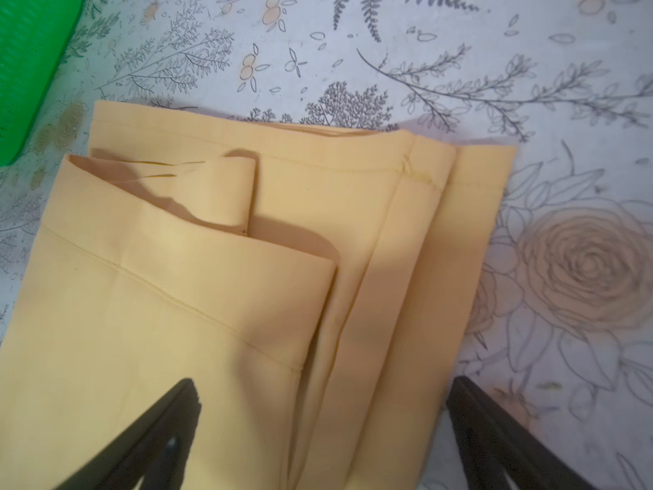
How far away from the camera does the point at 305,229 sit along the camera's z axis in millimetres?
124

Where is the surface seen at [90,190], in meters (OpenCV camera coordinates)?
(-0.137, -0.029, 0.157)

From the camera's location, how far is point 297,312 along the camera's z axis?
114mm

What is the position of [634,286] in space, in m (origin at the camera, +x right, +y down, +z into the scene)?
(0.098, 0.012, 0.089)

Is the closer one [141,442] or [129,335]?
[141,442]

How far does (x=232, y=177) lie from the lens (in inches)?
5.35

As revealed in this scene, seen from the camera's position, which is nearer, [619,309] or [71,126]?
[619,309]

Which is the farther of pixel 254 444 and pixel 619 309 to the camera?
pixel 254 444

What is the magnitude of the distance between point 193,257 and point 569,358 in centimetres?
14.9

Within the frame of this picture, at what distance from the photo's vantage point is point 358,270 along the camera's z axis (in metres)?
0.112

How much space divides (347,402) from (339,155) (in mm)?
97

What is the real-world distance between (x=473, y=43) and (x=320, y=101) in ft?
0.239

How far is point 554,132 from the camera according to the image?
0.340 feet

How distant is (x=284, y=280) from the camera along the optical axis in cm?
11.5

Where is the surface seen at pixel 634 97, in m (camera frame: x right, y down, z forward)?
(0.108, -0.048, 0.096)

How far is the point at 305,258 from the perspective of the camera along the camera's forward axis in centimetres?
11.4

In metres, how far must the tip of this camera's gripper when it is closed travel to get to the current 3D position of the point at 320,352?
0.019

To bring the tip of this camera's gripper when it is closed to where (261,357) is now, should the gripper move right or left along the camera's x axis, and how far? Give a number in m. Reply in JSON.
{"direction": "left", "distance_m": 0.027}

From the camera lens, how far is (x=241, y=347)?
0.388 ft

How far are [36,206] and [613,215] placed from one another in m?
0.387

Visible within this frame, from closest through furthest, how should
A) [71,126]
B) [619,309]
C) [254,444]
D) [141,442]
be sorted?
[141,442] < [619,309] < [254,444] < [71,126]

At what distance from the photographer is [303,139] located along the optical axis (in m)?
0.136

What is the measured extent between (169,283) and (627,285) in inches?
6.95

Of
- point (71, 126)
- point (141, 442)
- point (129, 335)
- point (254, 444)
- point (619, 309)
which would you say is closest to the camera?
point (141, 442)

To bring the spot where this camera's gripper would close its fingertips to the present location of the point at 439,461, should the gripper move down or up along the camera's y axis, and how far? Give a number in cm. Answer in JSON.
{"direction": "down", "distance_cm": 2.4}

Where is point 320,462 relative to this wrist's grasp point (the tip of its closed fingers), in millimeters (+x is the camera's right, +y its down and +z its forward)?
(-2, 28, 11)

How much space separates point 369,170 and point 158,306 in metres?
0.115
